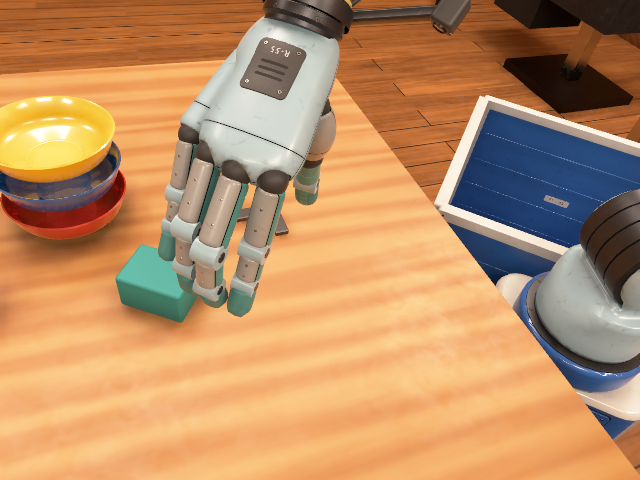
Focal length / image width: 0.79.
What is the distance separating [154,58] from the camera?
2522 mm

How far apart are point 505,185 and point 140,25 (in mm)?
2242

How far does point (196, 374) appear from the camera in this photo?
56.0 cm

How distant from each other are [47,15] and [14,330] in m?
2.71

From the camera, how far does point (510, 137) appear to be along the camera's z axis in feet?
4.20

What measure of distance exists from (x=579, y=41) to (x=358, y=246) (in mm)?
2585

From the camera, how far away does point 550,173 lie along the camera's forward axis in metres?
1.30

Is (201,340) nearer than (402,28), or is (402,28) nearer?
(201,340)

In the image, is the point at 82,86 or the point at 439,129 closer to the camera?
the point at 82,86

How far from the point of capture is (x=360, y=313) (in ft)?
2.12

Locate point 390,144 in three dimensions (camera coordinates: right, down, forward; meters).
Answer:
(0.311, -0.421, 2.258)

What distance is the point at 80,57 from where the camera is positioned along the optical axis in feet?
8.01

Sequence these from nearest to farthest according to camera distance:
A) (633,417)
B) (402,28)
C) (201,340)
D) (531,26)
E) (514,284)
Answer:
(201,340) < (633,417) < (514,284) < (531,26) < (402,28)

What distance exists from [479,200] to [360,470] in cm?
106.3

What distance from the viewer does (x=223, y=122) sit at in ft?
1.09

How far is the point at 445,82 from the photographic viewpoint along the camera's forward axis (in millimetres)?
2726

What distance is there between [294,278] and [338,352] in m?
0.12

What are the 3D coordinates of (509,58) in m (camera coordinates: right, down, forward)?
(1.079, -1.034, 2.917)

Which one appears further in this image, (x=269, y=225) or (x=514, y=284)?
(x=514, y=284)

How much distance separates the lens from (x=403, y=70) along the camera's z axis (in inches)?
108.71

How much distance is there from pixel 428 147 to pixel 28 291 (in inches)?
75.77

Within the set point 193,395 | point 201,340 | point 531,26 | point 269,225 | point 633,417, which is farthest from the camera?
point 531,26

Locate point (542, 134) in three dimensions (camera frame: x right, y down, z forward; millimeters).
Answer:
(540, -256, 1243)
